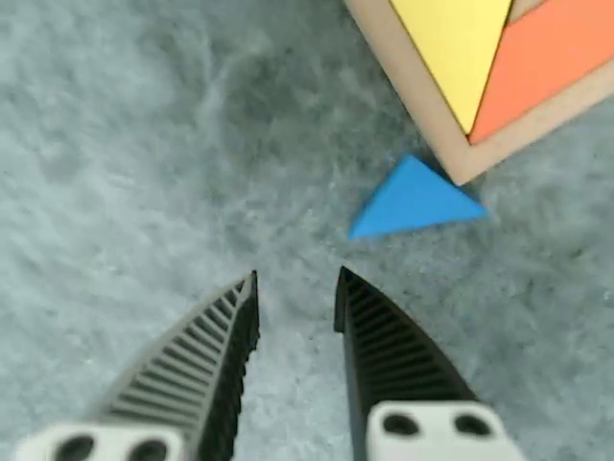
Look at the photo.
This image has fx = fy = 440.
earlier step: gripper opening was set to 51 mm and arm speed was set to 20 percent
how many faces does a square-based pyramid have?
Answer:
five
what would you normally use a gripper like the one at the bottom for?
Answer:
picking up and holding things
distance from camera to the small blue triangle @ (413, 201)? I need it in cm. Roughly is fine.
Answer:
The depth of the small blue triangle @ (413, 201) is 14 cm.
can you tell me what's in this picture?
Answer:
an open gripper with ridged black fingers is over a mottled grey surface, with a blue triangle lying next to the corner of a tan tray that holds yellow and orange pieces.
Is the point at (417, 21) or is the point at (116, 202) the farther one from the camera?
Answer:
Of the point at (417, 21) and the point at (116, 202), the one sitting further away is the point at (116, 202).
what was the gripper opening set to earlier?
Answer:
51 mm
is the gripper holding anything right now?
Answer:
no, it's empty
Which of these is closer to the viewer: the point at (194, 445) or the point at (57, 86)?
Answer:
In the depth comparison of the point at (194, 445) and the point at (57, 86), the closer one is the point at (194, 445).
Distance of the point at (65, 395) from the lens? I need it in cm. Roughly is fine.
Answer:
By my estimate, the point at (65, 395) is 20 cm from the camera.
